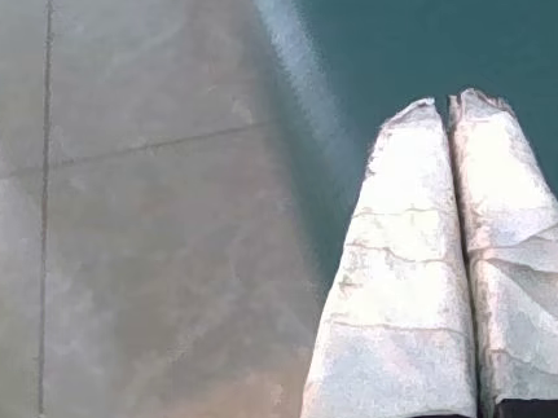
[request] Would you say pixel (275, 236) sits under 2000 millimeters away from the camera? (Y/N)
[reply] Y.
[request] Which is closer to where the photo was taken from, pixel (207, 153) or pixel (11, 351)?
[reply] Pixel (11, 351).
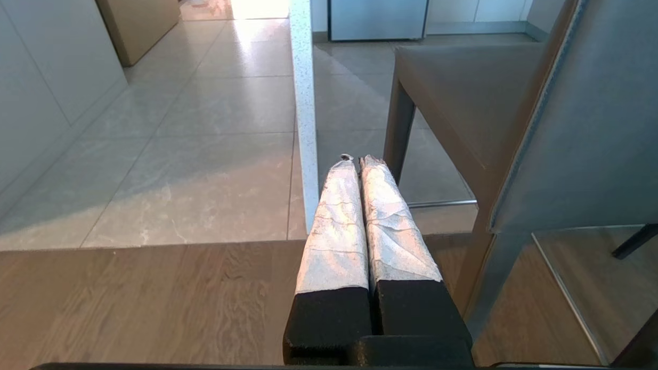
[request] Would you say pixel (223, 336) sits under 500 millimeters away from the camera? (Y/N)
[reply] N.
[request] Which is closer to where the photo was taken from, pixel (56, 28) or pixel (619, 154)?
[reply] Pixel (619, 154).
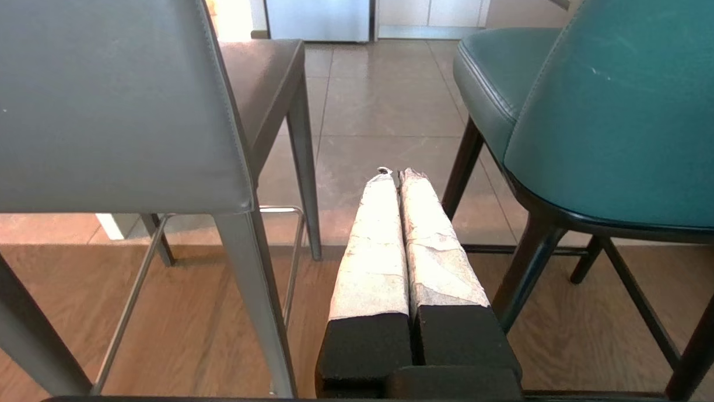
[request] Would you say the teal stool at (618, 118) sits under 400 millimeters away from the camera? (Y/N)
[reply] Y.
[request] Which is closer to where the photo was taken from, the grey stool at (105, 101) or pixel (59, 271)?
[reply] The grey stool at (105, 101).
